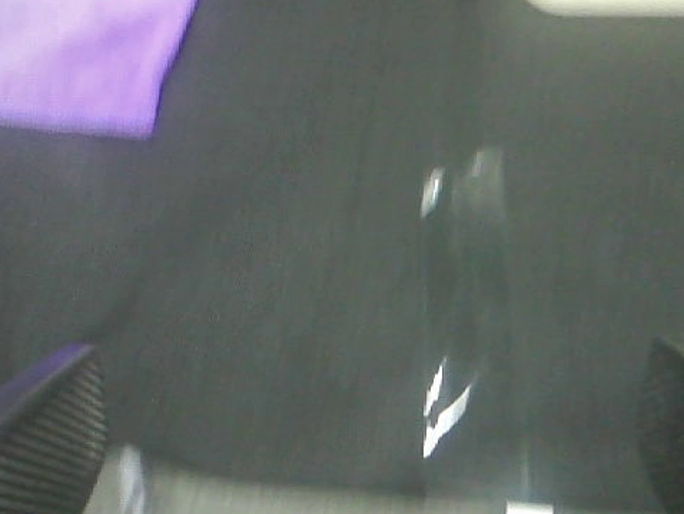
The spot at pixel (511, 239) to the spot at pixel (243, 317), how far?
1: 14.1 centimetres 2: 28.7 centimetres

1

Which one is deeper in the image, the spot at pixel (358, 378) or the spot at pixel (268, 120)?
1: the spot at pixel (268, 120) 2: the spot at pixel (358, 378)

1

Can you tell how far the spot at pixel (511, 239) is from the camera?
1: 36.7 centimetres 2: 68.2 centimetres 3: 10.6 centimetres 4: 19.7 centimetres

1

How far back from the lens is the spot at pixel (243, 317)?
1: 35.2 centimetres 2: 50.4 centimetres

1

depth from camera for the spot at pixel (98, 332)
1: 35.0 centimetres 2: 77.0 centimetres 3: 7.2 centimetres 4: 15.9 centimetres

1

